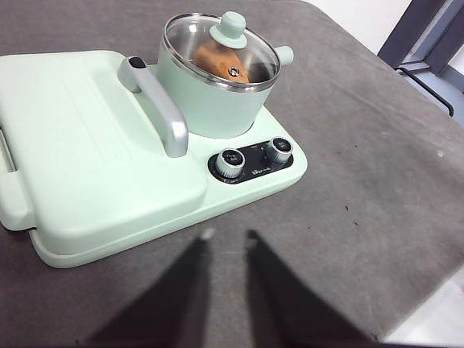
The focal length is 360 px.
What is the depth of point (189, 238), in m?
0.43
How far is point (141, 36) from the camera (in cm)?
69.7
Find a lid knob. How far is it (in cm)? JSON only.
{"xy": [228, 33], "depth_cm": 44.5}
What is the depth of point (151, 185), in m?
0.36
